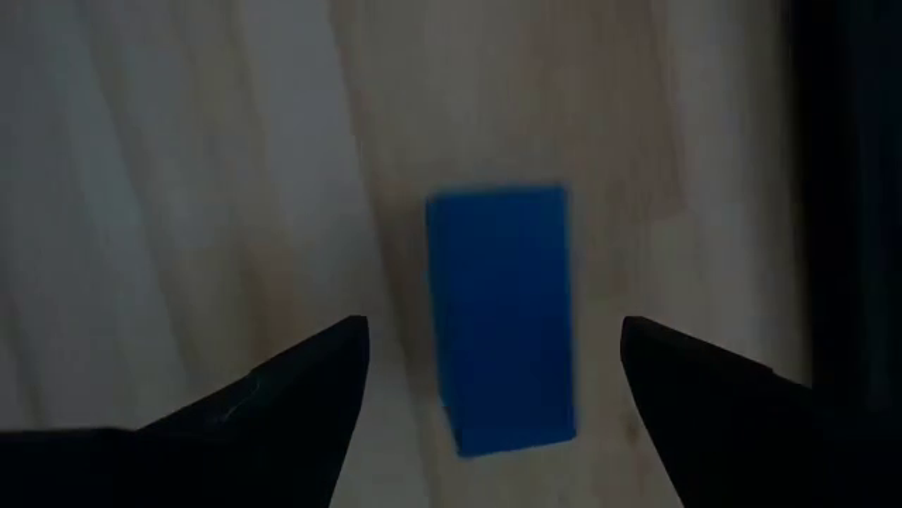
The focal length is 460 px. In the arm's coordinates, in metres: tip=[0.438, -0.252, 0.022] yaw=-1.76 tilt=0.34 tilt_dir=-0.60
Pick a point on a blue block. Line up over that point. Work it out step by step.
Blue block: at (503, 318)
Going straight down, the gripper lands at: (499, 334)
Gap right in the image ≈ -0.002 m
Gap up in the image ≈ 0.008 m
Image right, in the arm's axes = (cos(yaw), sin(yaw)) = (cos(-1.76), sin(-1.76)) = (-0.188, -0.982)
Image up, in the arm's axes = (-sin(yaw), cos(yaw)) = (0.982, -0.188)
Move = gap right × image right + gap up × image up = -0.002 × (-0.188, -0.982) + 0.008 × (0.982, -0.188) = (0.008, 0.000) m
Goal = tip + move = (0.438, -0.252) + (0.008, 0.000) = (0.446, -0.252) m
Length of the move = √(0.008² + 0.000²) = 0.008 m
Lined up before the move (within 0.02 m)? 0.008 < 0.02, so yes
